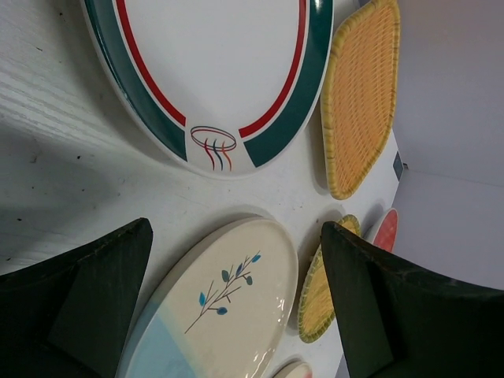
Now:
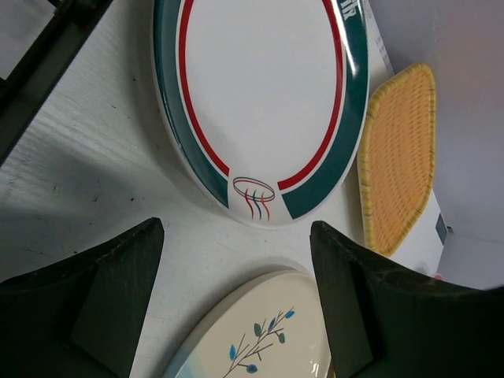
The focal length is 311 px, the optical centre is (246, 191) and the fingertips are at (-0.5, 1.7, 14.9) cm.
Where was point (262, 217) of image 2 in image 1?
[224, 168]
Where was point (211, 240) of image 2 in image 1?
[172, 194]
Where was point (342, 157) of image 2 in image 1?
[305, 100]
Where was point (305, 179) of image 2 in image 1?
[268, 125]
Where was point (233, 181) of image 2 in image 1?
[191, 131]
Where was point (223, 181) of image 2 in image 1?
[179, 132]
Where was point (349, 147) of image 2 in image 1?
[312, 89]
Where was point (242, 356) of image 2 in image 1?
[211, 301]
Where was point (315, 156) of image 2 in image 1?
[277, 100]
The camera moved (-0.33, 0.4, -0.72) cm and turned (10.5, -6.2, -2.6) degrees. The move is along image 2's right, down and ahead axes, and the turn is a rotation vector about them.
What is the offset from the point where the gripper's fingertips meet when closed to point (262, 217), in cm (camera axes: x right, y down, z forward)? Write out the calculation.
Same point in image 1: (224, 168)
Lens distortion: small
Corrected for the turn = (224, 168) rotated by (-10.5, 6.2, 2.6) degrees = (258, 225)
Disparity in y = 225 - 217 = 8 px, too small to triangulate
Depth: about 19.8 cm
Right of the camera = (x - centre x) * depth / focal length = (262 - 246) * 19.8 / 311 = 1.0 cm
Down from the camera = (y - centre y) * depth / focal length = (217 - 191) * 19.8 / 311 = 1.7 cm
Offset = (right, down, depth) - fingertips = (1.0, 1.7, 19.8) - (-0.5, 1.7, 14.9) = (1.5, 0.0, 4.9) cm
Between the fingers? no
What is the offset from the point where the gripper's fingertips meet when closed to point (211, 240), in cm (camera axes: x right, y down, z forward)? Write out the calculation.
Same point in image 1: (172, 194)
Lens distortion: small
Corrected for the turn = (172, 194) rotated by (-10.5, 6.2, 2.6) degrees = (205, 249)
Disparity in y = 249 - 240 = 9 px, too small to triangulate
Depth: about 19.9 cm
Right of the camera = (x - centre x) * depth / focal length = (211 - 246) * 19.9 / 311 = -2.2 cm
Down from the camera = (y - centre y) * depth / focal length = (240 - 191) * 19.9 / 311 = 3.1 cm
Offset = (right, down, depth) - fingertips = (-2.2, 3.1, 19.9) - (-0.5, 1.7, 14.9) = (-1.7, 1.4, 5.0) cm
Between the fingers? no
